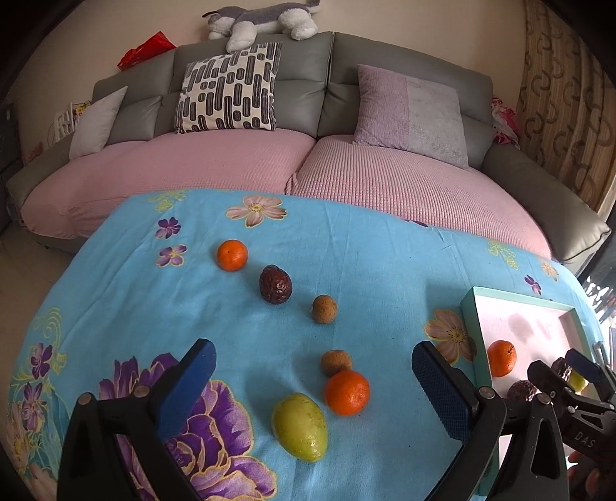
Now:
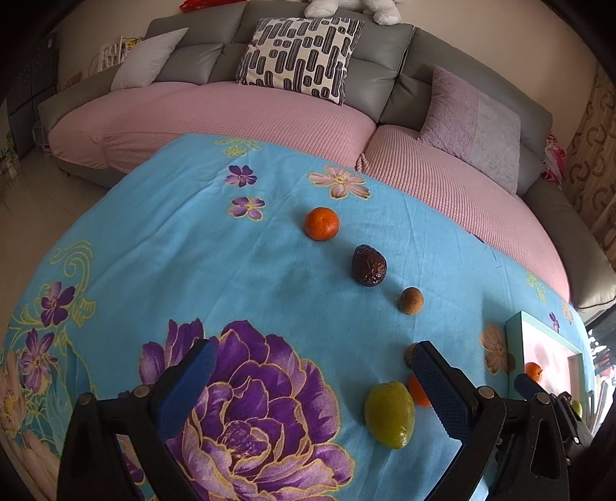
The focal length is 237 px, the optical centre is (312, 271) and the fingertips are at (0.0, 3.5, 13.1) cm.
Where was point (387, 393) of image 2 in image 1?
[282, 407]
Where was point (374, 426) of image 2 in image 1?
[281, 439]
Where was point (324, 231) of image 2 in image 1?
[231, 262]
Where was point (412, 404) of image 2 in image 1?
[317, 415]
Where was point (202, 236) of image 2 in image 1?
[137, 288]
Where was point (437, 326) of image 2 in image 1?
[363, 329]
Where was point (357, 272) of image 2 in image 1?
[263, 293]
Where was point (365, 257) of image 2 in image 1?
[265, 277]
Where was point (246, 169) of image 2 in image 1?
[172, 220]
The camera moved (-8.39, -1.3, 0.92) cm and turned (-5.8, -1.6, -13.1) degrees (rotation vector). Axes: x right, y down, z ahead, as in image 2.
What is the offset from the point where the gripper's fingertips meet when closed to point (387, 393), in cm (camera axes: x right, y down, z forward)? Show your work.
Same point in image 1: (282, 407)
Lens distortion: too large to triangulate
Depth ≈ 13.9 cm
Right of the camera ≈ 5.1 cm
Down from the camera ≈ 8.2 cm
Offset = (right, down, depth) - fingertips = (5.1, 8.2, 13.9) - (0.0, 3.5, 13.1) = (5.1, 4.7, 0.8) cm
Between the fingers? no
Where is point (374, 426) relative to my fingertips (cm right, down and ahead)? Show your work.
Same point in image 1: (281, 439)
Lens distortion: too large to triangulate
Depth ≈ 13.1 cm
Right of the camera ≈ 4.2 cm
Down from the camera ≈ 10.4 cm
Offset = (right, down, depth) - fingertips = (4.2, 10.4, 13.1) - (0.0, 3.5, 13.1) = (4.2, 6.9, 0.0) cm
Between the fingers? no
